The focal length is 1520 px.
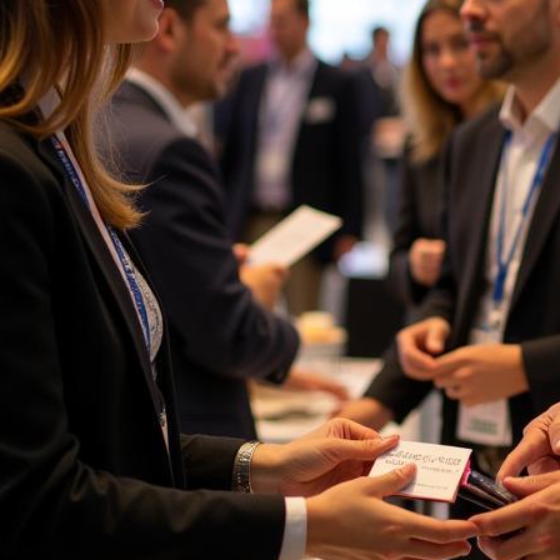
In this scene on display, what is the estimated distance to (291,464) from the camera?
1834 millimetres

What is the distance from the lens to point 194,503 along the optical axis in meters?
1.47

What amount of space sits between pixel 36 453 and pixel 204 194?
1810 millimetres

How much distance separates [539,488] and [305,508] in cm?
27

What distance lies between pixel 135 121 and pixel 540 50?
0.85 meters

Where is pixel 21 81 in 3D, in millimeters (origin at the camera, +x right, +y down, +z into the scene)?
(-252, -194, 1515)

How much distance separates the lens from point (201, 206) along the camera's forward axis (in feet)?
10.4

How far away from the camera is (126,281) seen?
1.58 meters

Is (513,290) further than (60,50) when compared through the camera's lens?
Yes

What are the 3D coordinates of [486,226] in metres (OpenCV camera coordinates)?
(0.42, -0.11, 3.05)

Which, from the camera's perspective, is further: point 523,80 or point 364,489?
point 523,80

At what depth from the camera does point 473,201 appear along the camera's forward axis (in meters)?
3.12

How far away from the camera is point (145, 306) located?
1648 millimetres

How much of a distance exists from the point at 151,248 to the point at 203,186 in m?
0.16

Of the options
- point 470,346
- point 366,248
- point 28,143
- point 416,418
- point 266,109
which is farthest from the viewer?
point 366,248

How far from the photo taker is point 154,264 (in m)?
3.19

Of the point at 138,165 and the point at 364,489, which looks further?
the point at 138,165

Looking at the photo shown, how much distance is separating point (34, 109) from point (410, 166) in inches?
125

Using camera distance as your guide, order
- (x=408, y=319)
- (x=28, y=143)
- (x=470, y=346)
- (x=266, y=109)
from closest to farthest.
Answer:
(x=28, y=143) → (x=470, y=346) → (x=408, y=319) → (x=266, y=109)

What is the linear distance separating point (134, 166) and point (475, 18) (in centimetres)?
78

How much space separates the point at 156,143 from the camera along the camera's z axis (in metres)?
3.11

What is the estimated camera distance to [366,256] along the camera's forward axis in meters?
14.3

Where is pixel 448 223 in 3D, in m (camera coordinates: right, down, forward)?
(0.37, -0.12, 3.30)
